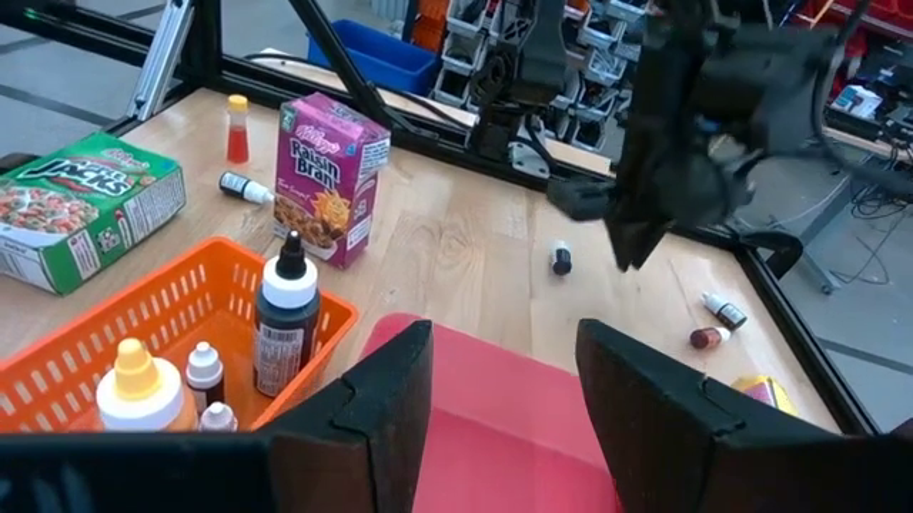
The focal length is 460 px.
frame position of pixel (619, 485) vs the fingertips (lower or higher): lower
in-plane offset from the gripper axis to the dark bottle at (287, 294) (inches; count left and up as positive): [+3.9, -1.7]
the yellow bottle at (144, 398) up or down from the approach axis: down
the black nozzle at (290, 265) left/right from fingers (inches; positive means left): +3.8
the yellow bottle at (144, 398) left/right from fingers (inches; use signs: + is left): +5.0
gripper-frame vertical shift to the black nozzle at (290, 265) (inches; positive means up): -1.2
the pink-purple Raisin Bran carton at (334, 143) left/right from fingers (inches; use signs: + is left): +3.9
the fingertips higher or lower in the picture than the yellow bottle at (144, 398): higher
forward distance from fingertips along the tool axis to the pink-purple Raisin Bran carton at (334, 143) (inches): 9.3
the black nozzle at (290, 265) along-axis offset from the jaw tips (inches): 4.8
